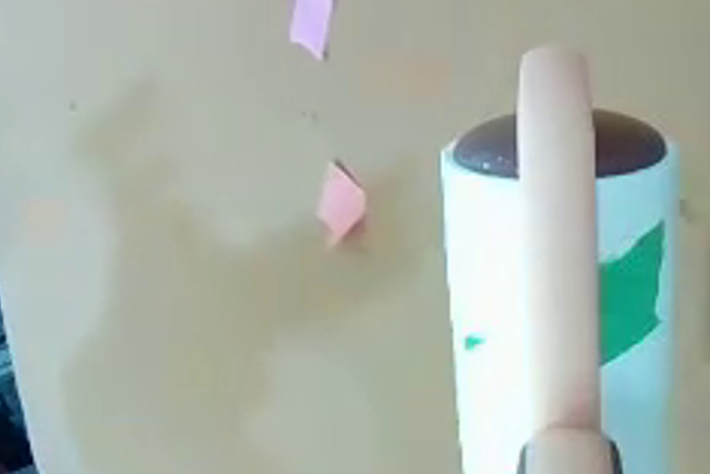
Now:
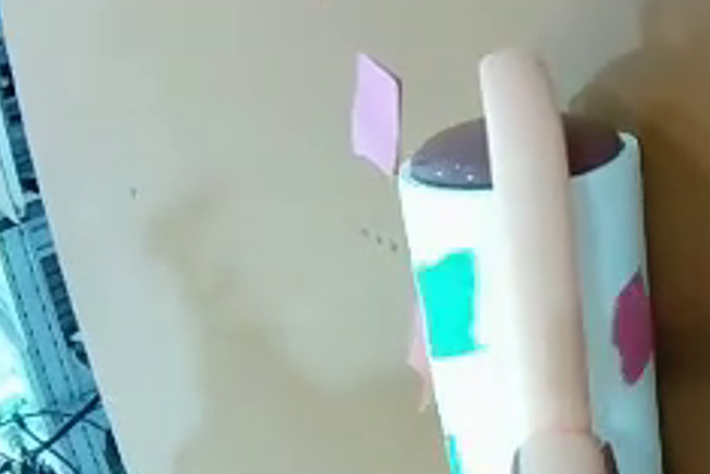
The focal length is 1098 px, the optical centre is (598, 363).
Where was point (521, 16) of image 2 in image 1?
out of view
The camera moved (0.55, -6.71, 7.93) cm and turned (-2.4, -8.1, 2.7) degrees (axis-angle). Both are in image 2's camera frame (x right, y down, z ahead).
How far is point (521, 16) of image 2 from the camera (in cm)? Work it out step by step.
In image 1: out of view, so can't triangulate
Estimated depth ≈ 22.1 cm
